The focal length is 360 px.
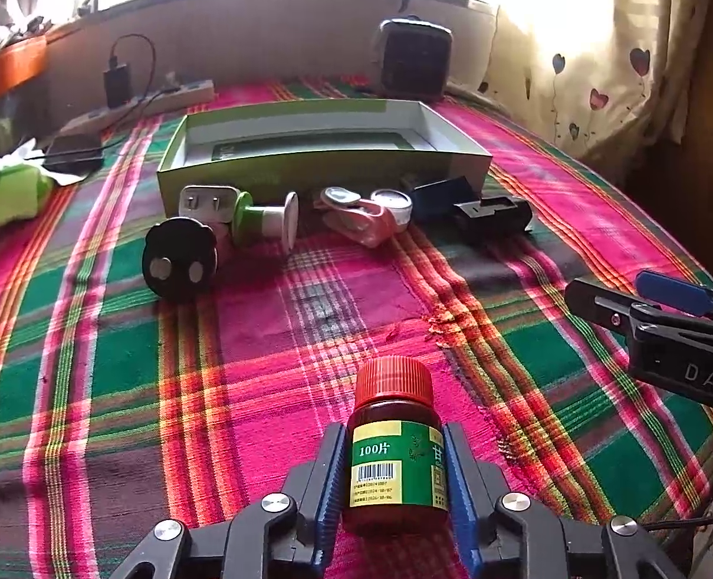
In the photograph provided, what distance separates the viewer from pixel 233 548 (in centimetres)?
5.7

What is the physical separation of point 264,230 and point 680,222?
1.048m

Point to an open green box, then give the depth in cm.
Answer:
(322,165), 23.1 cm

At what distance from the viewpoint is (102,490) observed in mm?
97

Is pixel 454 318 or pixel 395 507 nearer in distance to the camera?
pixel 395 507

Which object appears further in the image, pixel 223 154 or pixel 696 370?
pixel 223 154

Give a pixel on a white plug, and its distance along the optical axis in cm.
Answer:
[207,207], 18.1 cm

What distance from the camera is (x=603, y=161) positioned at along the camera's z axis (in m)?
0.624

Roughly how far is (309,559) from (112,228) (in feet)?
0.823

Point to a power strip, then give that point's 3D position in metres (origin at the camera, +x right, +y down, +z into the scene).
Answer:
(145, 104), at (-0.316, -0.285, 0.424)

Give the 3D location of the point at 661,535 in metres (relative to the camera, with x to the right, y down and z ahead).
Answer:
(0.132, 0.102, 0.087)

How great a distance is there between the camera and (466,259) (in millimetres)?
210

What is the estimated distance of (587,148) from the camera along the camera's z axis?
1.937 feet

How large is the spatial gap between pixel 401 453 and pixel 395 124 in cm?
35.7

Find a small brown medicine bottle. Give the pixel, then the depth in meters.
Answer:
(396,457), 0.090 meters

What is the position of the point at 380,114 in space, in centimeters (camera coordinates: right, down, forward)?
(2.1, -18.7, 35.5)

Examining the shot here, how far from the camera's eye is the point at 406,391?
0.110 meters

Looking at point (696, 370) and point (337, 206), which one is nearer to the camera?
point (696, 370)

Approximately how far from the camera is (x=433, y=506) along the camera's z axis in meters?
0.082

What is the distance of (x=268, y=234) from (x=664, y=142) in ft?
3.504

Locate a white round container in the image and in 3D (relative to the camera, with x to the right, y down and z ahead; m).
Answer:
[393,204], at (0.021, -0.052, 0.216)

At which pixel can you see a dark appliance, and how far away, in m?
(413, 59), 0.461 m

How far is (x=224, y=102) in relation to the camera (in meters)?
0.455
